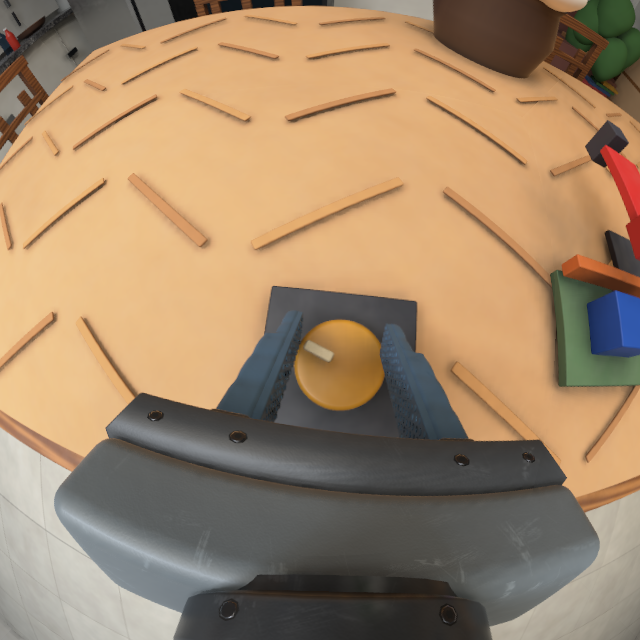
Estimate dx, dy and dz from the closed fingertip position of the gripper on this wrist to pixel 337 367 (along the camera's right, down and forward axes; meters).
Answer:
(-0.003, 0.025, 0.007)

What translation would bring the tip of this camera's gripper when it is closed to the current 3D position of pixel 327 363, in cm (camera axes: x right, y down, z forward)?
(-1.0, 2.2, 0.7)

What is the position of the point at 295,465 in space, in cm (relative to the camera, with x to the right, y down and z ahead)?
(-0.6, 3.3, 6.3)

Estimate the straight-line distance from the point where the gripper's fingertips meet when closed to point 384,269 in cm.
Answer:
10.6

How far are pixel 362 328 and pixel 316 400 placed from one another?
63 millimetres

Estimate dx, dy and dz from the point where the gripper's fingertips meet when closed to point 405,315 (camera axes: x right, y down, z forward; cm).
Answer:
(5.8, -1.3, 4.5)

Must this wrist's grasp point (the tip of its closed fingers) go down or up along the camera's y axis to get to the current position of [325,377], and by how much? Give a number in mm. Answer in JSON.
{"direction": "down", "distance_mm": 32}

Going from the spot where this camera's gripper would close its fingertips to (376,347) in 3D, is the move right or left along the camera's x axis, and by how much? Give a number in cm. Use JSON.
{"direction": "right", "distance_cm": 2.6}

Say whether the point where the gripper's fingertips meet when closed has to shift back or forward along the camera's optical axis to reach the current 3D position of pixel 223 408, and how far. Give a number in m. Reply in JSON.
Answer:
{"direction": "back", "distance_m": 0.113}

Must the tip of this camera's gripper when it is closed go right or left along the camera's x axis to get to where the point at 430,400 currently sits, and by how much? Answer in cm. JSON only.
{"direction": "right", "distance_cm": 3.0}

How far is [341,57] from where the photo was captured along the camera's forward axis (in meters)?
0.39

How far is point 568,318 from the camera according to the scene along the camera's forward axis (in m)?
0.25

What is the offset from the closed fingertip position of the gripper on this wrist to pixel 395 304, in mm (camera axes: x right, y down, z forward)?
(50, -23, 48)

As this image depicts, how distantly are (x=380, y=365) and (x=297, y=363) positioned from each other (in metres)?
0.06

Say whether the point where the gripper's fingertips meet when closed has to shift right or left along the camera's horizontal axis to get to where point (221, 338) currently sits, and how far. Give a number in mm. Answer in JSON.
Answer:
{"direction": "left", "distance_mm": 106}

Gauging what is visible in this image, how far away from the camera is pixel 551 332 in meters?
0.27

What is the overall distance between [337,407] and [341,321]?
0.06m

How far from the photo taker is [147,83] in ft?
1.28

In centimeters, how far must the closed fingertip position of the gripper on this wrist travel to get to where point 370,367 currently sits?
3.3

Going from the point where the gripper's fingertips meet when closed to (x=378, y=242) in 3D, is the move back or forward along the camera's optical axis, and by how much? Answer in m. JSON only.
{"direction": "forward", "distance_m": 0.083}
